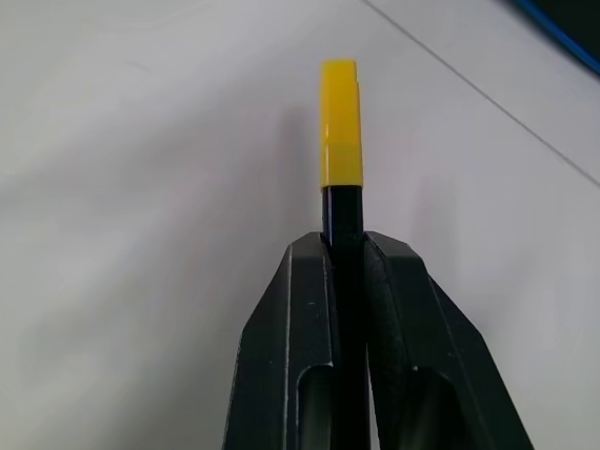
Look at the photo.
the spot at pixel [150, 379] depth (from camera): 0.107 metres
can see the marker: Yep
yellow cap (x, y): [341, 119]
